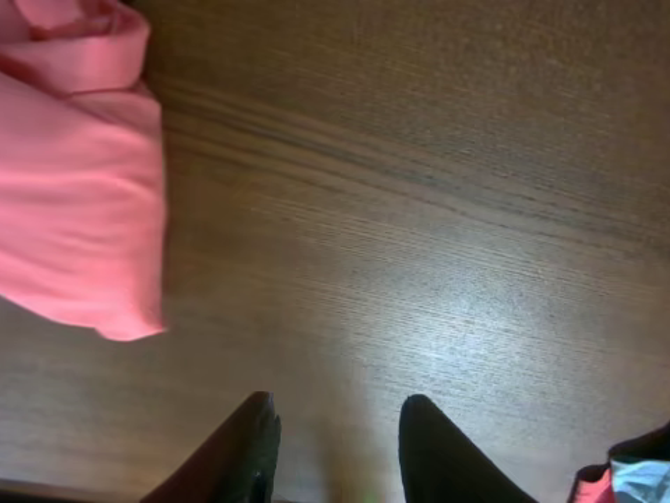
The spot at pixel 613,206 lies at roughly 27.7 cm from the camera.
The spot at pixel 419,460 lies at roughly 8.1 cm from the camera.
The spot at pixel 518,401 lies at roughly 34.3 cm from the camera.
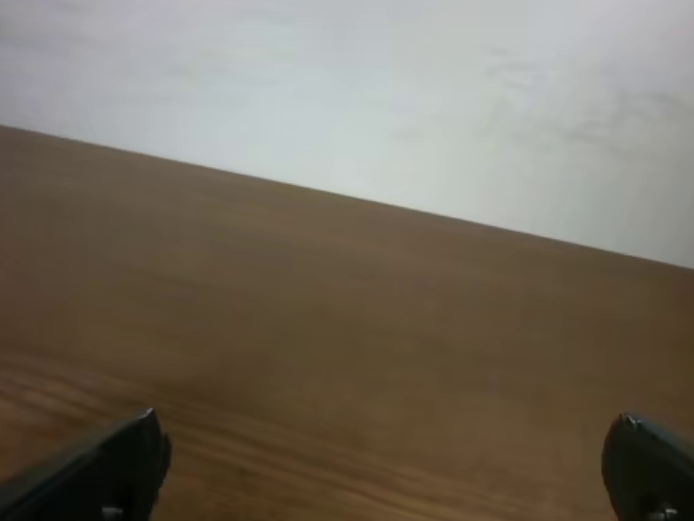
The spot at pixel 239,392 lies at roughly 32.5 cm from the camera.
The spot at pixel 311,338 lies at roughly 38.1 cm from the camera.
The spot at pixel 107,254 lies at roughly 45.5 cm from the camera.
